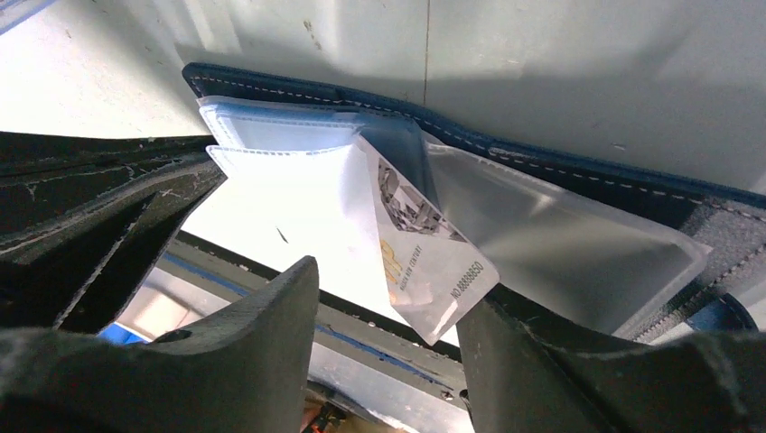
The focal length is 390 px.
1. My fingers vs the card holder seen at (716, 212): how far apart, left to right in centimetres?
7.1 cm to the right.
